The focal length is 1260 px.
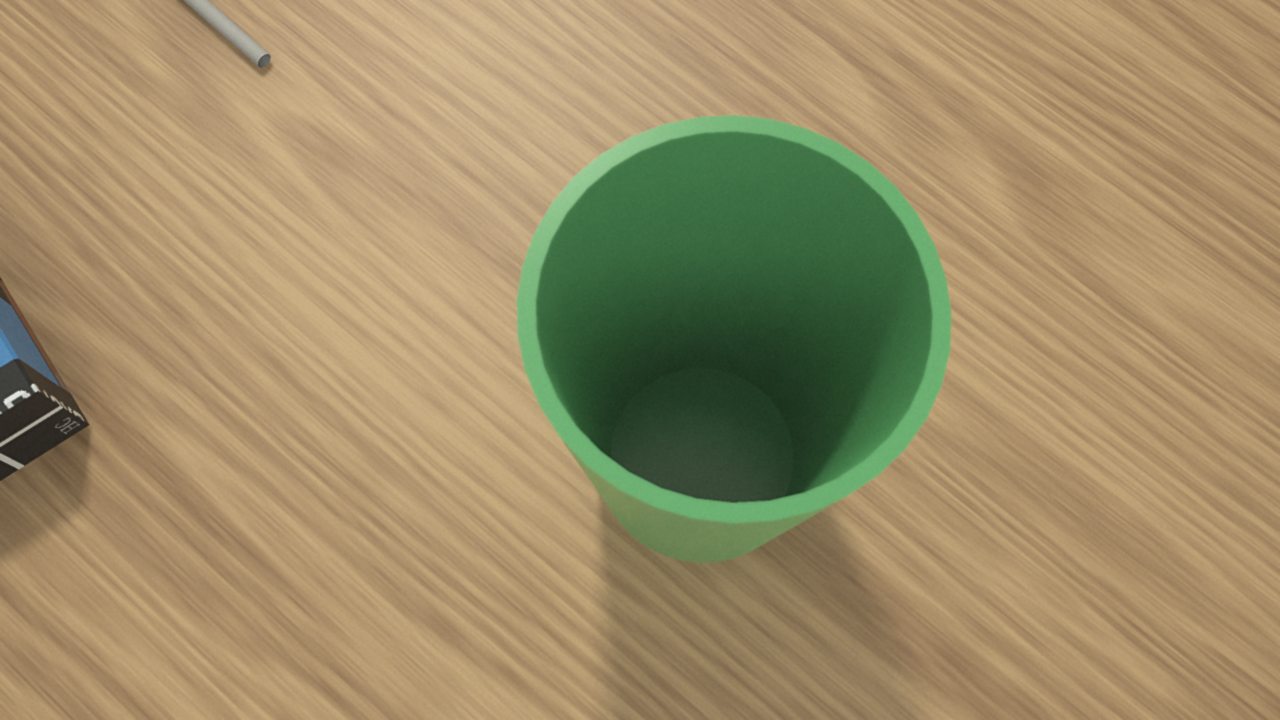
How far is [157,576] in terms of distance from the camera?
279mm

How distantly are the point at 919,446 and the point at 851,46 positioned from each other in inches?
4.20

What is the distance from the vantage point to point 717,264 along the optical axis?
0.809 feet

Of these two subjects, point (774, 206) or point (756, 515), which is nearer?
point (756, 515)

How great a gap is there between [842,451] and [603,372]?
0.177 feet

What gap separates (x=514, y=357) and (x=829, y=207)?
10.5 centimetres

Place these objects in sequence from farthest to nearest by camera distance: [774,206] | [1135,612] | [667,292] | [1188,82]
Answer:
[1188,82], [1135,612], [667,292], [774,206]

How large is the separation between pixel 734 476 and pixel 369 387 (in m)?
0.087

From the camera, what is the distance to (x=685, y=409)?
0.945 ft

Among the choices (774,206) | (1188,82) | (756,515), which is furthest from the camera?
(1188,82)

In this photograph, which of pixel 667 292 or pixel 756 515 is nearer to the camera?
pixel 756 515

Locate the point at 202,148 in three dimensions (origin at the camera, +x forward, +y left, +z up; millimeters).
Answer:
(313, 109, 53)

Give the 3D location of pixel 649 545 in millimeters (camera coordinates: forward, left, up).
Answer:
(272, -2, -40)

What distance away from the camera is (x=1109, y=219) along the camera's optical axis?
0.308 m

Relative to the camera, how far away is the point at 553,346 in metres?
0.211

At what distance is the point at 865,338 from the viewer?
0.229 metres

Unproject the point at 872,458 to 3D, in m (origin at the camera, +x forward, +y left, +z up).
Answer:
(0.189, -0.035, -0.015)

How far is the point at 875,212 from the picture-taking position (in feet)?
0.678

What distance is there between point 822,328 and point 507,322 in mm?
85

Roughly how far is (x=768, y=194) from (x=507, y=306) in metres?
0.097

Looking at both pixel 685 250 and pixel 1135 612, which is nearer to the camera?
pixel 685 250

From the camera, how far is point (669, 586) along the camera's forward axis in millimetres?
279

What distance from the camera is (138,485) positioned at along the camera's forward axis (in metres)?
0.286
